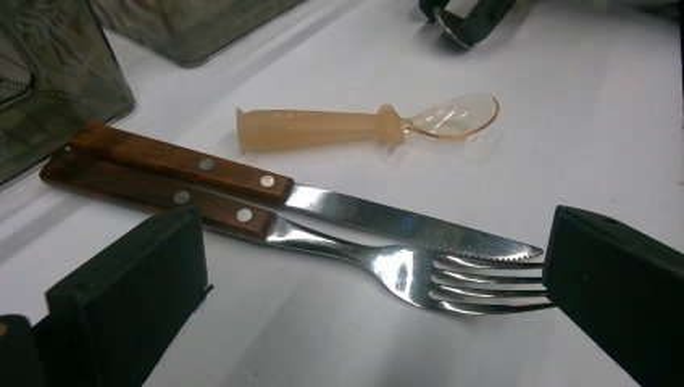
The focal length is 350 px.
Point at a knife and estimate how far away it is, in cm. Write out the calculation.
Location: (139, 152)
Edge pixels: (77, 135), (518, 259)
Span in pixels = sqrt((518 - 77)^2 + (259 - 135)^2) = 458 px
Real span: about 19.2 cm
Depth = focal length * real span / span in pixels = 350 * 19.2 / 458 = 14.7 cm
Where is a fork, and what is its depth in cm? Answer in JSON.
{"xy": [437, 281], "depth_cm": 13.1}
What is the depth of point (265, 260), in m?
0.133
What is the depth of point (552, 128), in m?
0.194
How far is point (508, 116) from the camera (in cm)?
19.7
